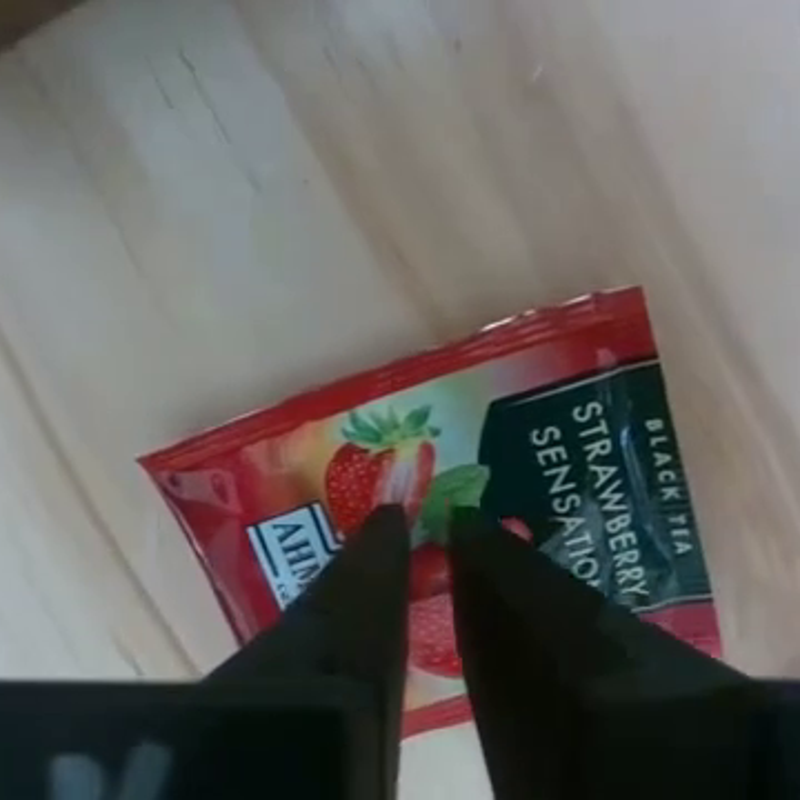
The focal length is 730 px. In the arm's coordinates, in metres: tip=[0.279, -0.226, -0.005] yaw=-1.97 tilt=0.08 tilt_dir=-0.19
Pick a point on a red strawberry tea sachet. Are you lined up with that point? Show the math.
Red strawberry tea sachet: pixel (536, 481)
Spot straight below the gripper: (427, 518)
Offset right in the picture ≈ 0.015 m
Offset up in the picture ≈ 0.008 m
Picture right, in the arm's axes = (cos(yaw), sin(yaw)) = (cos(-1.97), sin(-1.97)) = (-0.389, -0.921)
Picture up, in the arm's axes = (-sin(yaw), cos(yaw)) = (0.921, -0.389)
Move = offset right * picture right + offset up * picture up = 0.015 * (-0.389, -0.921) + 0.008 * (0.921, -0.389) = (0.002, -0.017) m
Target = tip + move = (0.279, -0.226) + (0.002, -0.017) = (0.281, -0.243) m
Length of the move = sqrt(0.002^2 + (-0.017)^2) = 0.017 m
Lined up (within 0.02 m)? 0.017 < 0.02, so yes
